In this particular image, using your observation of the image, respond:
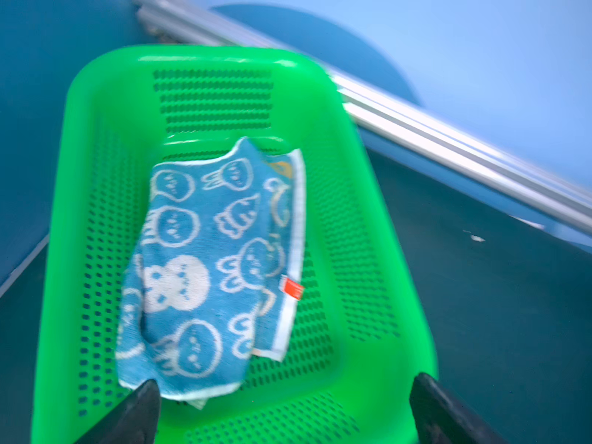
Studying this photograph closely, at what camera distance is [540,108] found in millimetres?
300

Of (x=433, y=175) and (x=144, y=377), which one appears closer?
(x=144, y=377)

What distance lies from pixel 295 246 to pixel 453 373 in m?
0.226

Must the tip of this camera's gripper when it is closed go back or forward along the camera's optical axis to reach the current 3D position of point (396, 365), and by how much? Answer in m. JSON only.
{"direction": "forward", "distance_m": 0.100}

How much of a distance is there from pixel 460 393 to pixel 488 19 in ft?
1.189

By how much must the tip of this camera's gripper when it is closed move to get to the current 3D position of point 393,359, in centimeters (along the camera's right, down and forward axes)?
(8.2, 4.7, 10.5)

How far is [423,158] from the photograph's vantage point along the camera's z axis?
1.163 feet

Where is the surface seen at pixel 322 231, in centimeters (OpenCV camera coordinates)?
(3.0, 1.2, 28.9)

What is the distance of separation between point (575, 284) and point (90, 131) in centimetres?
61.2

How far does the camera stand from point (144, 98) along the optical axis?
25.2 centimetres

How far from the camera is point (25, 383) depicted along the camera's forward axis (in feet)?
0.663

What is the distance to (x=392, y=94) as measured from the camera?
0.326m

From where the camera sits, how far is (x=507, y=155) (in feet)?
1.078

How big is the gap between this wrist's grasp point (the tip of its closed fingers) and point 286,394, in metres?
0.170

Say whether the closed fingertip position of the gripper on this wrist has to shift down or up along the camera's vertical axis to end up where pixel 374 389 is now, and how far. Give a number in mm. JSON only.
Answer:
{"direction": "down", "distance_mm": 74}

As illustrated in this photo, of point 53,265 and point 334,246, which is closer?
point 53,265

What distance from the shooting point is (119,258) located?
21.4 centimetres

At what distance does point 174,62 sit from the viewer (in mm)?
241

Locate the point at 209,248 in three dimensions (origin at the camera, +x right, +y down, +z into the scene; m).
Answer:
(-0.087, 0.025, 0.244)

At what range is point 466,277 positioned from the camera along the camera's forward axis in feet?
1.106

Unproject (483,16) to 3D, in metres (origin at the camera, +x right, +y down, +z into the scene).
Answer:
(0.181, -0.186, 0.260)

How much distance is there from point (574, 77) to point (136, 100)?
44.0 cm

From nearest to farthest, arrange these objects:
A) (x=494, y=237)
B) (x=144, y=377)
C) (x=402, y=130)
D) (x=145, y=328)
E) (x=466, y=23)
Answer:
(x=144, y=377) → (x=145, y=328) → (x=466, y=23) → (x=402, y=130) → (x=494, y=237)

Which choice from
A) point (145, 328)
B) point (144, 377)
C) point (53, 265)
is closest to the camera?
point (53, 265)

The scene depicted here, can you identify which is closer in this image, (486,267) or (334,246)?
(334,246)

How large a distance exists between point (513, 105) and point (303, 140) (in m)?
0.246

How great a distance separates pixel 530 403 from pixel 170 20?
604mm
